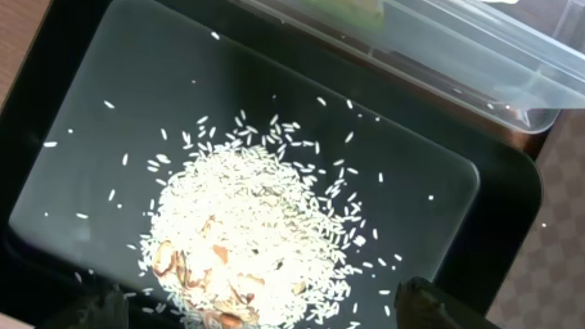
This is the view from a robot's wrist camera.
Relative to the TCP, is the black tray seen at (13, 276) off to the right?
no
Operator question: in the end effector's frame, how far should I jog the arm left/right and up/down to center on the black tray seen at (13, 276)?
Left 0.135 metres / down 0.089 metres.
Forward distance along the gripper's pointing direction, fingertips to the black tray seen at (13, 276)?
Approximately 0.105 metres.
